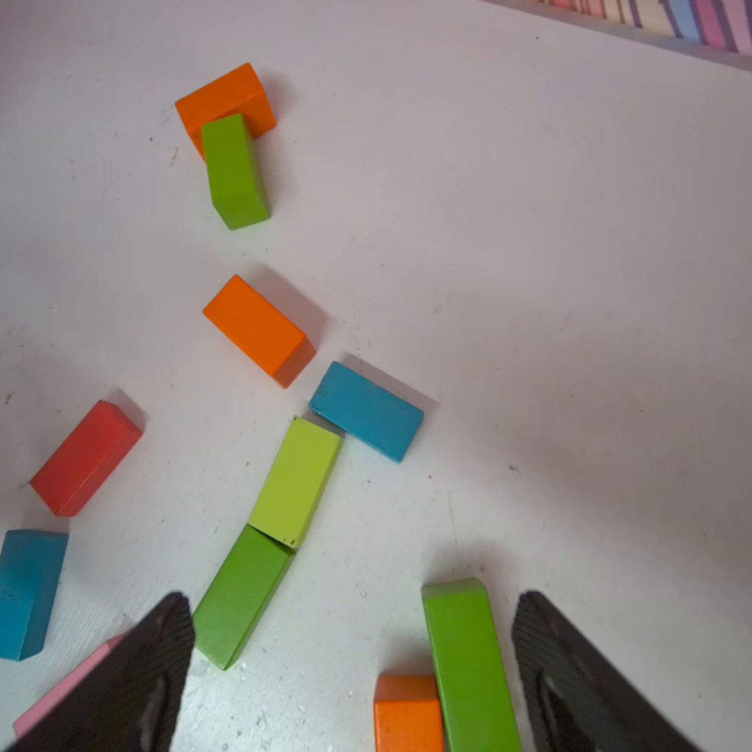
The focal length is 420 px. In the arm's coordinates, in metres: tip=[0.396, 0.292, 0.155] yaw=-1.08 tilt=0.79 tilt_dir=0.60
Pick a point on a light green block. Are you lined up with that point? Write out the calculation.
Light green block: at (300, 471)
Spot straight below the gripper: (388, 564)
Offset right in the image: about -0.047 m
Offset up in the image: about 0.044 m
Image right, in the arm's axes = (cos(yaw), sin(yaw)) = (cos(-1.08), sin(-1.08)) = (0.471, -0.882)
Image up, in the arm's axes = (-sin(yaw), cos(yaw)) = (0.882, 0.471)
Move = offset right * image right + offset up * image up = -0.047 * (0.471, -0.882) + 0.044 * (0.882, 0.471) = (0.017, 0.062) m
Goal = tip + move = (0.396, 0.292) + (0.017, 0.062) = (0.413, 0.354) m
Distance to move = sqrt(0.017^2 + 0.062^2) = 0.064 m
Lined up (within 0.02 m)? 0.064 >= 0.02, so no
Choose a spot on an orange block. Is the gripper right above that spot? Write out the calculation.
Orange block: at (234, 95)
Spot straight below the gripper: (388, 564)
Offset right in the image: about -0.099 m
Offset up in the image: about 0.277 m
Image right, in the arm's axes = (cos(yaw), sin(yaw)) = (cos(-1.08), sin(-1.08)) = (0.471, -0.882)
Image up, in the arm's axes = (-sin(yaw), cos(yaw)) = (0.882, 0.471)
Move = offset right * image right + offset up * image up = -0.099 * (0.471, -0.882) + 0.277 * (0.882, 0.471) = (0.198, 0.218) m
Goal = tip + move = (0.396, 0.292) + (0.198, 0.218) = (0.594, 0.510) m
Distance to move = sqrt(0.198^2 + 0.218^2) = 0.294 m
Lined up (within 0.02 m)? 0.294 >= 0.02, so no
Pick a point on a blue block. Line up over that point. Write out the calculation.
Blue block: at (16, 609)
Spot straight below the gripper: (388, 564)
Offset right in the image: about -0.202 m
Offset up in the image: about -0.024 m
Image right, in the arm's axes = (cos(yaw), sin(yaw)) = (cos(-1.08), sin(-1.08)) = (0.471, -0.882)
Image up, in the arm's axes = (-sin(yaw), cos(yaw)) = (0.882, 0.471)
Move = offset right * image right + offset up * image up = -0.202 * (0.471, -0.882) + (-0.024) * (0.882, 0.471) = (-0.116, 0.167) m
Goal = tip + move = (0.396, 0.292) + (-0.116, 0.167) = (0.280, 0.459) m
Distance to move = sqrt((-0.116)^2 + 0.167^2) = 0.203 m
Lined up to begin with (within 0.02 m)? 0.203 >= 0.02, so no
